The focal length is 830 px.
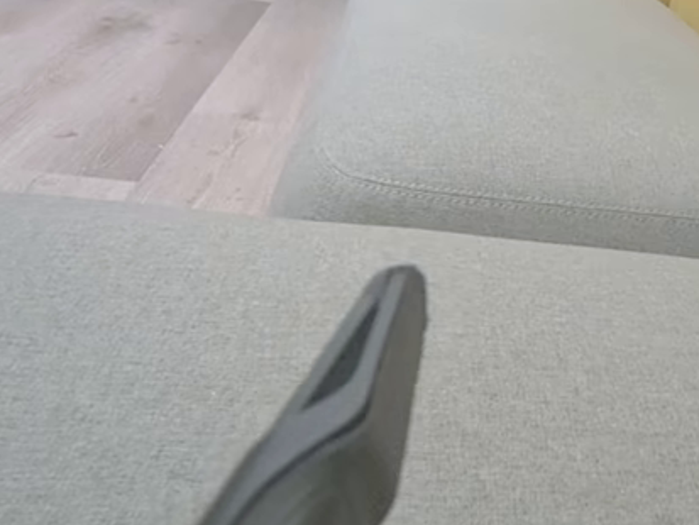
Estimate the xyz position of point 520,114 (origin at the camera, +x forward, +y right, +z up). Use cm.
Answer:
(70.9, 14.6, 12.9)

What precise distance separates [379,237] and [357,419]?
1.328 feet

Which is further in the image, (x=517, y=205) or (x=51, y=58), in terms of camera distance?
(x=51, y=58)

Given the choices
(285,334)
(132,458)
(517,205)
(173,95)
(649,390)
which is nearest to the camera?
(132,458)

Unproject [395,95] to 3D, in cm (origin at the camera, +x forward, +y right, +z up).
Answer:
(73.9, 4.0, 14.7)

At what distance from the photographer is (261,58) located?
1.954 meters

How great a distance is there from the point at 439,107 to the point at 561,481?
0.468 m

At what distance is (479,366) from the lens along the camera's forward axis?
14.07 inches

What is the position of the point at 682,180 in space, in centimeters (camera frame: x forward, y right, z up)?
(64.8, 27.3, 6.8)

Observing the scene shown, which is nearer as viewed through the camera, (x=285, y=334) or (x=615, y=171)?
(x=285, y=334)

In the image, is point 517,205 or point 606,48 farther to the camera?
point 606,48

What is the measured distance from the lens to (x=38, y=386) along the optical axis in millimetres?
348

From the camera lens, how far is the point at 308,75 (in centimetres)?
189.1

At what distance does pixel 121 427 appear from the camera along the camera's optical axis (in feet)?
1.067

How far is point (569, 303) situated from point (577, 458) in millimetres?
120

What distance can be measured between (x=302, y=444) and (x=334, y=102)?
700 mm

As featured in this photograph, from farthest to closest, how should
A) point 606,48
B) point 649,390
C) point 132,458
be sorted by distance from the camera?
1. point 606,48
2. point 649,390
3. point 132,458

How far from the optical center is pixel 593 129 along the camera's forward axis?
27.45 inches

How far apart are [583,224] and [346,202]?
7.11 inches

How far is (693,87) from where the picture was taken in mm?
842

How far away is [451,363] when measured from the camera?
1.178ft

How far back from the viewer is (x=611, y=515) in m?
0.283

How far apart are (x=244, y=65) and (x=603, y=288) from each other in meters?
1.571
